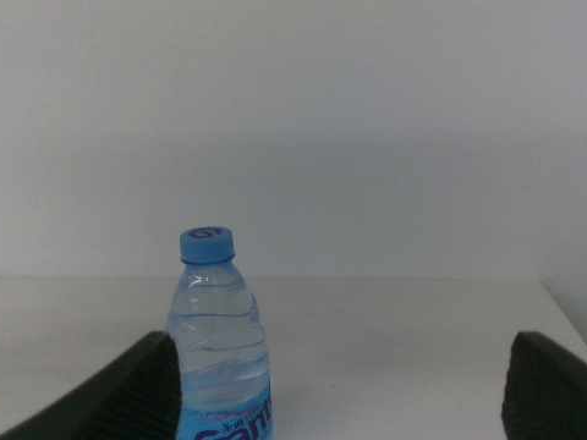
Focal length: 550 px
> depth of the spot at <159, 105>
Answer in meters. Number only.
0.631
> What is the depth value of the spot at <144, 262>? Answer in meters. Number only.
0.698
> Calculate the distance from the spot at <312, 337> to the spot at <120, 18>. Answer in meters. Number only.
0.394
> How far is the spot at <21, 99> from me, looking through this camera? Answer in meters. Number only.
0.648
